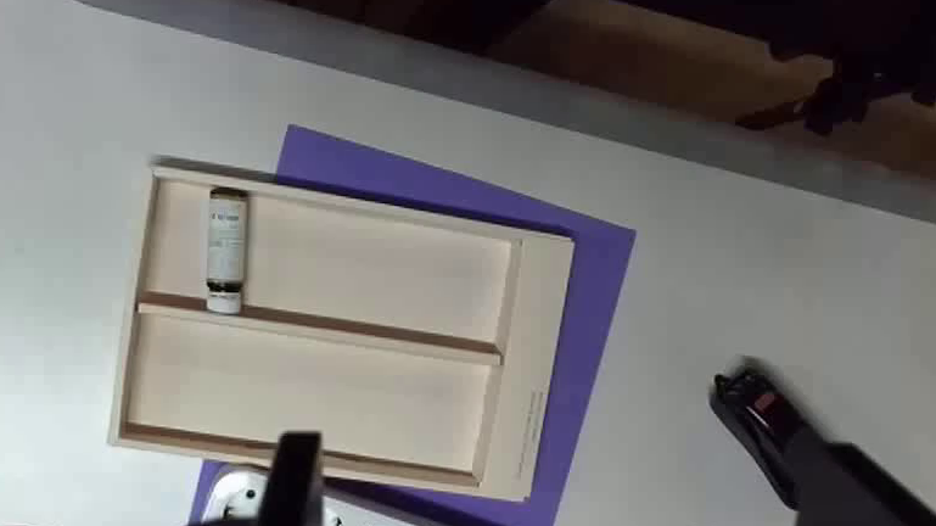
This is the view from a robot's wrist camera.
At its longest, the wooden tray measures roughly 29.2 cm.
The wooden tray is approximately 16.2 cm in width.
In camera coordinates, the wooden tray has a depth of 61.3 cm.
